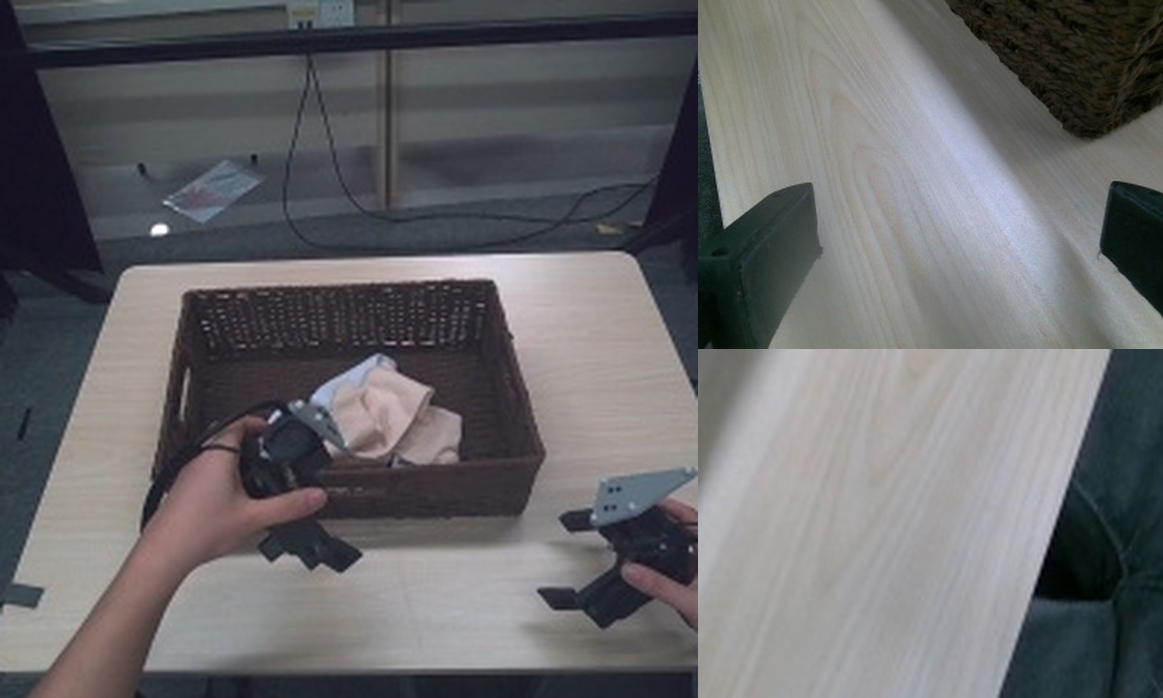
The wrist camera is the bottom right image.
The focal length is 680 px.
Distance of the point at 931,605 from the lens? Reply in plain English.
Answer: About 23.4 cm from the camera.
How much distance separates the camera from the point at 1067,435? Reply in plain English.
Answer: It's 26.9 cm away.
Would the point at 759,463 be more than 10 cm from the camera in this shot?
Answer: Yes
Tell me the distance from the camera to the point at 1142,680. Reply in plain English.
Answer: 35.2 cm.
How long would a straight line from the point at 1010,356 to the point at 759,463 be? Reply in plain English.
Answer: 10.6 cm or so.
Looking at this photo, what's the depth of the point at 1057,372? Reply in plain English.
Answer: It's roughly 27.2 cm from the lens.
